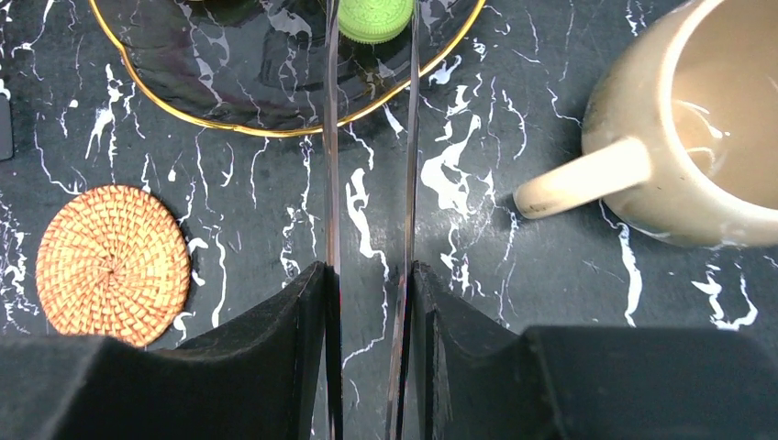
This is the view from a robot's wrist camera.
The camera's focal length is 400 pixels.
**Which edge of the photo, right or left, is the beige mug nearer to?**
right

**Is the horizontal gap from the beige mug to the right edge bigger than half the image width?**
no

**If a crop mistakenly cut the woven coaster at pixel (112, 268) out of the photo, which half was kept, left or right?**
right

